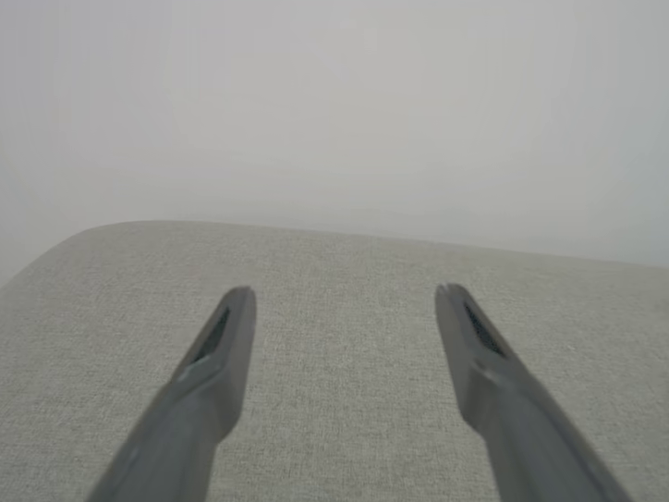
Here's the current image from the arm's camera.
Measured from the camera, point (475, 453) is 9.9 in away.
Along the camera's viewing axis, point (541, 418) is 2.8 in out.
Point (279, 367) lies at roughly 11.9 in from the camera.
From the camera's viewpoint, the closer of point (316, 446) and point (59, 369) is point (316, 446).
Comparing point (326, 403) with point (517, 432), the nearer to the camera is point (517, 432).
